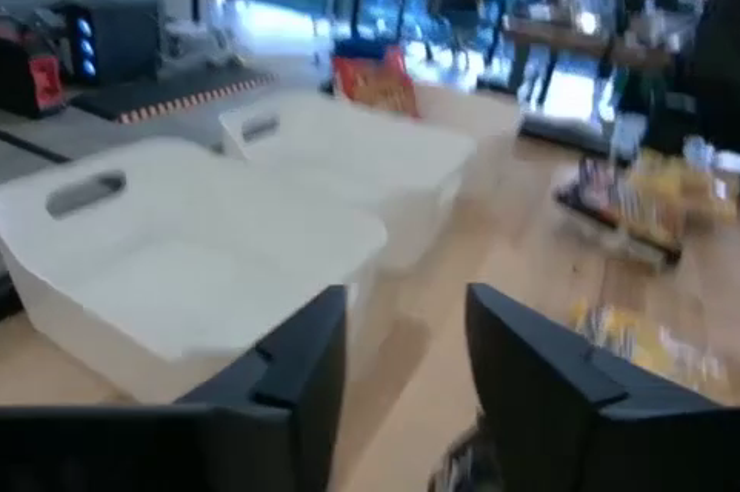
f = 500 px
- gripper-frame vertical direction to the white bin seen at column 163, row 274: down
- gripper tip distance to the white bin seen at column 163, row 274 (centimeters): 27.6
